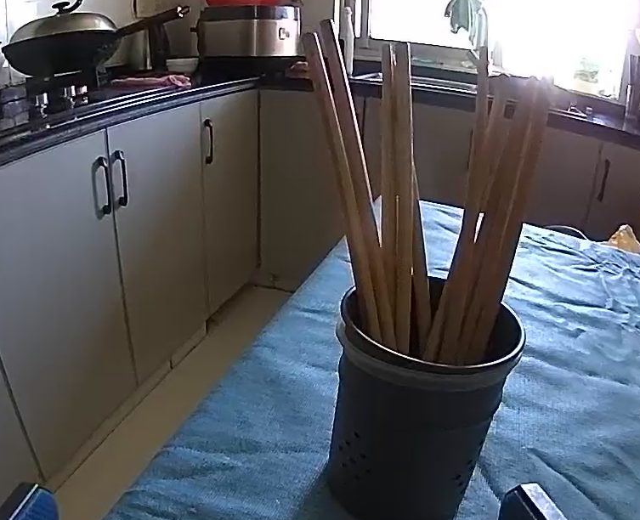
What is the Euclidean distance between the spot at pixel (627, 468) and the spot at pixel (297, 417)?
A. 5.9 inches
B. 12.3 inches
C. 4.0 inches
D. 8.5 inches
D
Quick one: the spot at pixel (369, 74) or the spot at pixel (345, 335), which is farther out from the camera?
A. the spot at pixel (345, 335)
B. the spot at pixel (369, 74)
B
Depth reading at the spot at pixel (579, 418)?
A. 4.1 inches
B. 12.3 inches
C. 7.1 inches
B
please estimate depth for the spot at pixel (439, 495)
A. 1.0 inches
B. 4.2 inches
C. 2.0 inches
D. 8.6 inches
D
